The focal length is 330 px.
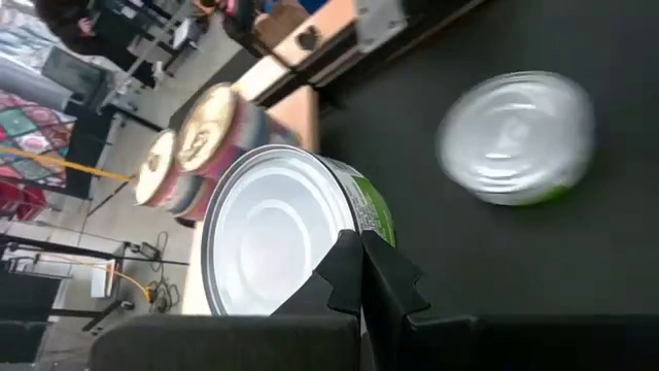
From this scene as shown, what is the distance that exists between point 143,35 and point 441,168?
446.8cm

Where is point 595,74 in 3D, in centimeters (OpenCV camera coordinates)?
(17.5, -7.5, 21.8)

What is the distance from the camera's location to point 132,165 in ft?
12.297

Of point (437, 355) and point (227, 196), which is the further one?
point (227, 196)

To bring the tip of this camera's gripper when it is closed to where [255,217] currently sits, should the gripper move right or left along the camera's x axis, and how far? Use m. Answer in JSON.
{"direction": "left", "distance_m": 0.044}

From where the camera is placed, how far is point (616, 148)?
0.650ft

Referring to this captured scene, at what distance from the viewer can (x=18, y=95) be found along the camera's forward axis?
4.271 meters

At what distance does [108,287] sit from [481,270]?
3.104 meters

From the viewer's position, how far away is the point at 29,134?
4.376 metres

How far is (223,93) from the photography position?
0.288 metres

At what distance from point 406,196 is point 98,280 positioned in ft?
10.579

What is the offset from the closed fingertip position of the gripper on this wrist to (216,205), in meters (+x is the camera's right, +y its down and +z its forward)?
(-0.065, -0.011, 0.051)

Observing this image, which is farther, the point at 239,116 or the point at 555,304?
the point at 239,116

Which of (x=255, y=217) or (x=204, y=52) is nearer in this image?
(x=255, y=217)

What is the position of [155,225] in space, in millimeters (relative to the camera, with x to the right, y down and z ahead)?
(-1429, 299, 2697)

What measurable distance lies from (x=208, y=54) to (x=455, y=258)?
3.589 metres

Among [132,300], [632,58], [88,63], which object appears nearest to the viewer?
[632,58]

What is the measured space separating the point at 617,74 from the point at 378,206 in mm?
198

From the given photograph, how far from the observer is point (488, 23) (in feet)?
0.939

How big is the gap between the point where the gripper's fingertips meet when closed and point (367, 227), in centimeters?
0.8

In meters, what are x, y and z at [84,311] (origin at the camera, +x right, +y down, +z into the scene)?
(-1.904, 0.951, 2.545)

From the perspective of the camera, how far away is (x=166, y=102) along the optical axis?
3.704 m

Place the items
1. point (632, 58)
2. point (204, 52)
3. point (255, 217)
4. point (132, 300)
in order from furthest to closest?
point (204, 52)
point (132, 300)
point (632, 58)
point (255, 217)

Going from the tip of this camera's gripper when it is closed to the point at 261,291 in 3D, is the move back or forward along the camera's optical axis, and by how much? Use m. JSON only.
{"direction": "forward", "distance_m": 0.031}

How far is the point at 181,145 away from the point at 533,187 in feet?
0.931

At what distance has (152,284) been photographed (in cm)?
238.8

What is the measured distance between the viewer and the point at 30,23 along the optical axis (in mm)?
4150
